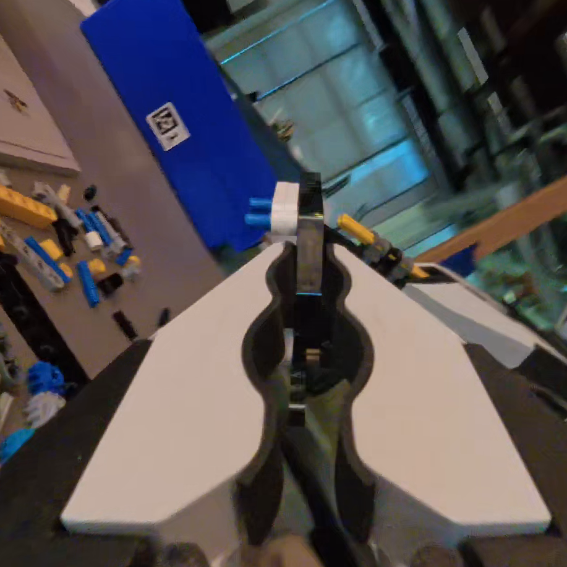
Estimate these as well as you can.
distance camera the point at x=96, y=365
In inches, please.
9 in
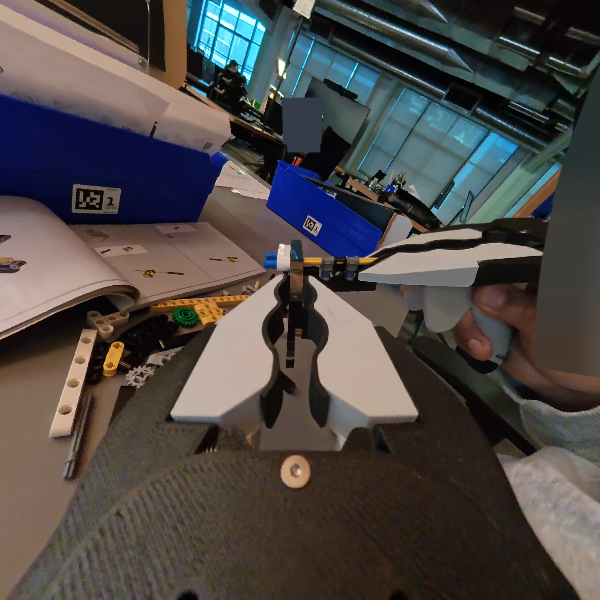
distance camera the point at x=576, y=22
In inches, please.
108 in
